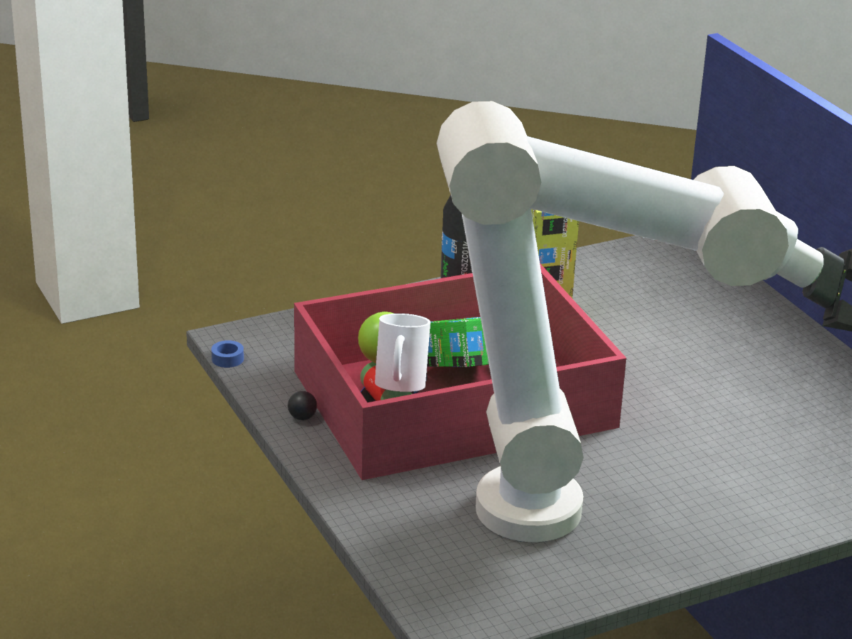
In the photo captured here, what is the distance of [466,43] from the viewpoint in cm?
550.6

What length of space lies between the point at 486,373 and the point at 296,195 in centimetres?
230.1

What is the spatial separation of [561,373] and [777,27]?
293.0 centimetres

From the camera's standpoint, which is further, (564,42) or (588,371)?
(564,42)

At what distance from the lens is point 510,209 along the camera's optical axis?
86.27 inches

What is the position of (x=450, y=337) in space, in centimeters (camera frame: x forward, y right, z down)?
(268.7, 3.6, 2.6)

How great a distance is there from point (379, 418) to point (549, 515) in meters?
0.27

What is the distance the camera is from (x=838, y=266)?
7.772ft

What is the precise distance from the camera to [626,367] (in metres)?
2.83

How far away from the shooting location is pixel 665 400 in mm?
2753

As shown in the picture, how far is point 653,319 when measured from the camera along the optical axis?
9.702 feet

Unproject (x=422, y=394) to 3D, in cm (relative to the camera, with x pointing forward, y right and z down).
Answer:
(252.4, -0.5, 10.3)

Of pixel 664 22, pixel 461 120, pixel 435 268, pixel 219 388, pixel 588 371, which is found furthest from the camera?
pixel 664 22

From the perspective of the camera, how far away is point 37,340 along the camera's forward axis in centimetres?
432.3

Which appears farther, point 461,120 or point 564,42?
point 564,42

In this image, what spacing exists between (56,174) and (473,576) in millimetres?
2136

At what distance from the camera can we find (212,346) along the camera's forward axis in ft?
9.22
